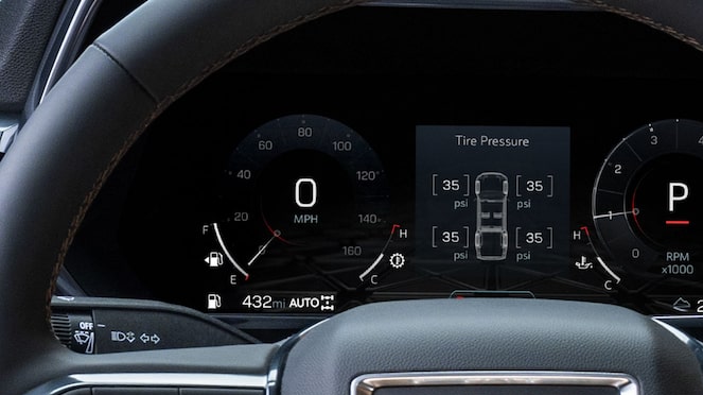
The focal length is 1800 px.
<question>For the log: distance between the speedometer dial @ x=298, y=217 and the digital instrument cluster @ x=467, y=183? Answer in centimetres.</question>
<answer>7.5 cm.</answer>
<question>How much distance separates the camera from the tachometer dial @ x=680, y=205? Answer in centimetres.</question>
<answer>80.2 cm.</answer>
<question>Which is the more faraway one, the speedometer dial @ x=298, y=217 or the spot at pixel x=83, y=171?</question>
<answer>The speedometer dial @ x=298, y=217.</answer>
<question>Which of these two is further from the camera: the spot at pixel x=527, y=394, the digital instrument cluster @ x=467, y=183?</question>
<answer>The digital instrument cluster @ x=467, y=183.</answer>
